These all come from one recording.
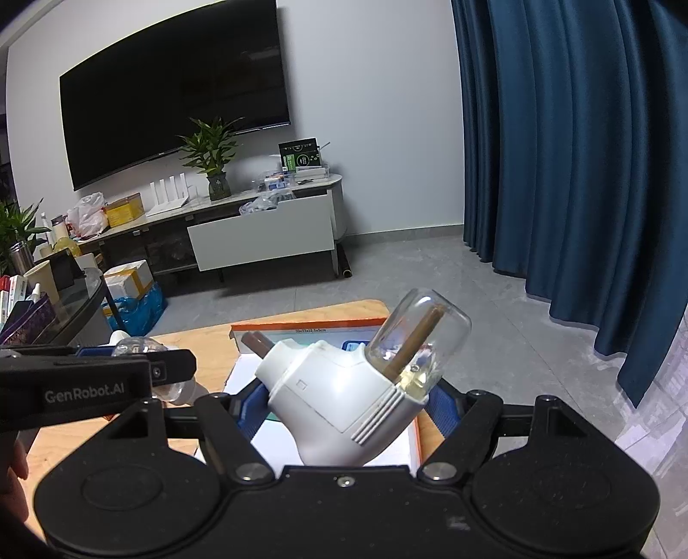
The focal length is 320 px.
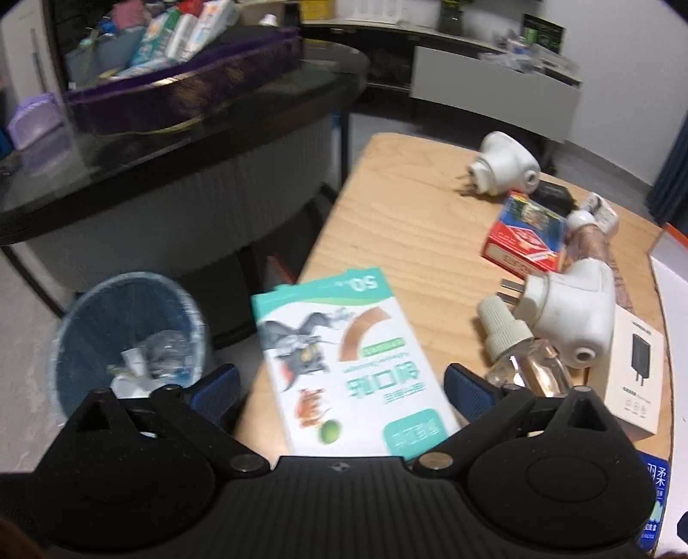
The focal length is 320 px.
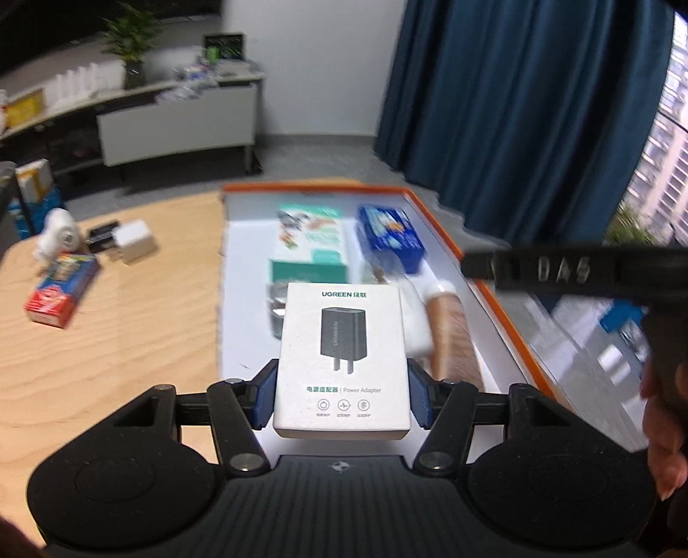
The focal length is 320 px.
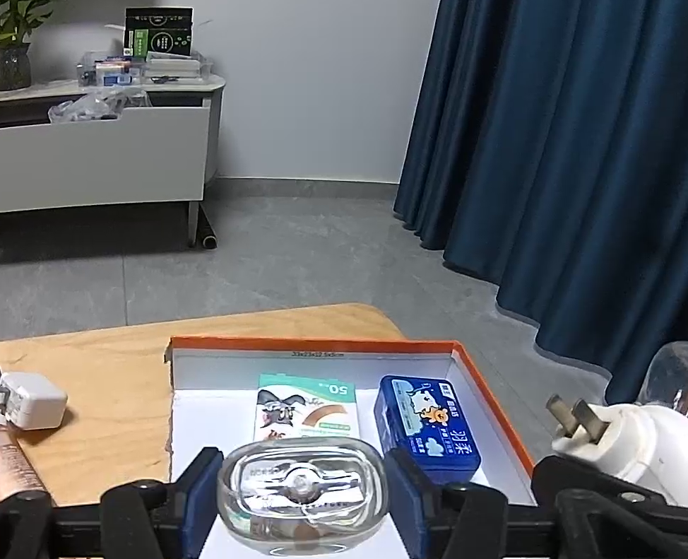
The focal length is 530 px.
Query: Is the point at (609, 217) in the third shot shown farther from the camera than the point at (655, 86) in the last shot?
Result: Nope
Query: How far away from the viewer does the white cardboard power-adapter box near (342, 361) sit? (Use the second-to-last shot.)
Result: 14 cm
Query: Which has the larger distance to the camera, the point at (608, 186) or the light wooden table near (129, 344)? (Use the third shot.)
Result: The point at (608, 186)
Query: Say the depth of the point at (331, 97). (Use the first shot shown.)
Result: 142 cm
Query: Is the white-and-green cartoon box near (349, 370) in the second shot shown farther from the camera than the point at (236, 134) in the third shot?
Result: Nope
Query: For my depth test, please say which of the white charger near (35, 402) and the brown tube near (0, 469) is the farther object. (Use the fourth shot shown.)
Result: The white charger
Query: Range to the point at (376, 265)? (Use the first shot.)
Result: 161 cm
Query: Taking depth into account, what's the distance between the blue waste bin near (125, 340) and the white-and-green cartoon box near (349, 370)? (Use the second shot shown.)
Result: 40 cm
